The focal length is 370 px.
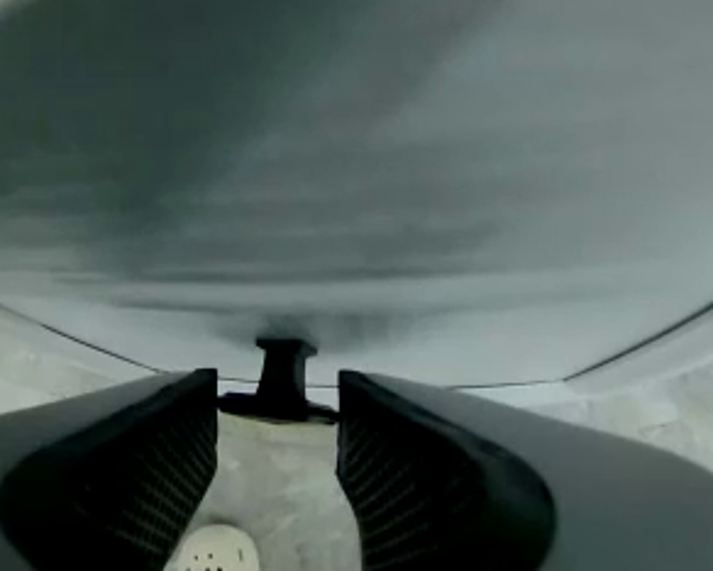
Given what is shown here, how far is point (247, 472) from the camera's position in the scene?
578mm

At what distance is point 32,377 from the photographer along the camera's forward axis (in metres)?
0.662

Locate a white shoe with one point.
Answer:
(220, 562)

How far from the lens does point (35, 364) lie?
67.1 centimetres

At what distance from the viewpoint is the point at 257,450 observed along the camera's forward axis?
1.936ft

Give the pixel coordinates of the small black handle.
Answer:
(284, 377)

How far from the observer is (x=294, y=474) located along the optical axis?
57.3 centimetres

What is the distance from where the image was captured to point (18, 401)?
2.112 feet
